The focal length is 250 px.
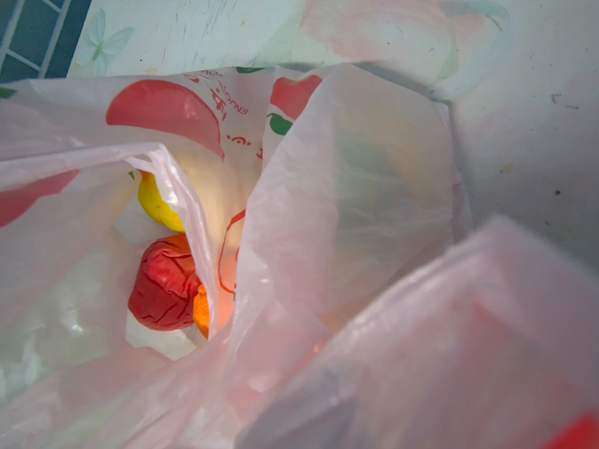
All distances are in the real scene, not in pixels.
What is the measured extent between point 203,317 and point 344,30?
267 mm

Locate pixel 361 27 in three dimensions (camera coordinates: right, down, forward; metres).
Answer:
(0.058, -0.170, 0.233)

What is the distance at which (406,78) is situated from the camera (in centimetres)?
20.6

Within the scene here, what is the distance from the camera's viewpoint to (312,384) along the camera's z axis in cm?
11.0

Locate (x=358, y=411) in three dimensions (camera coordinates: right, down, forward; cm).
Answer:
(3.9, 11.5, 15.8)

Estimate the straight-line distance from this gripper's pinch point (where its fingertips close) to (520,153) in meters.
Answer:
0.190

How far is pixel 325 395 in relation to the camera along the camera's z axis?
0.244ft

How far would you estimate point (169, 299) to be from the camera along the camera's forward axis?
0.682 feet

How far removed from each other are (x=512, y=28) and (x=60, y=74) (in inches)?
24.40

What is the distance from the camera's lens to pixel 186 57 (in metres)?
0.332

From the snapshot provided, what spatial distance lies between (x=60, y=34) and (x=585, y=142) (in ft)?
2.242

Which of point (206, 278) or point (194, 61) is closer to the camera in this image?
point (206, 278)

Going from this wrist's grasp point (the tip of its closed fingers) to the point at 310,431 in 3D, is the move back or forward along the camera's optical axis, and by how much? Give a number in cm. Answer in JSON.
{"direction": "back", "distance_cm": 3.0}

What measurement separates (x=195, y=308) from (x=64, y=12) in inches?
21.13

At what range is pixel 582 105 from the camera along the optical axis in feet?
0.496

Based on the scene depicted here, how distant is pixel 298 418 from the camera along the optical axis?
0.103m

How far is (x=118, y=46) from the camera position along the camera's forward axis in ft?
1.306

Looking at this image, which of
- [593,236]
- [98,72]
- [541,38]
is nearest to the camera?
[593,236]

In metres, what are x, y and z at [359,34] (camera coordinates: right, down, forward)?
(0.056, -0.163, 0.232)

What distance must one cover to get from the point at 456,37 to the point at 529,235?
156mm

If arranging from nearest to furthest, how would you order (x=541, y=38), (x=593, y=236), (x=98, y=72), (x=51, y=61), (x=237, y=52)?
1. (x=593, y=236)
2. (x=541, y=38)
3. (x=237, y=52)
4. (x=98, y=72)
5. (x=51, y=61)

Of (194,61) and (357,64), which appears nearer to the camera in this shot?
(357,64)

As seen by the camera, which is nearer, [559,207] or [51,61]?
[559,207]

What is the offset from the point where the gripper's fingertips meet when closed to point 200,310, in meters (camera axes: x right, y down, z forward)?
(-0.085, 0.009, 0.110)

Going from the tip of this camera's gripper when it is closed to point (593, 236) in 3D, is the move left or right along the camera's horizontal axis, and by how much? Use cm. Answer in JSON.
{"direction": "right", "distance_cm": 17.4}

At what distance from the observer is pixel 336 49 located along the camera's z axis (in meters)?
0.241

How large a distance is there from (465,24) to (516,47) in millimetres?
43
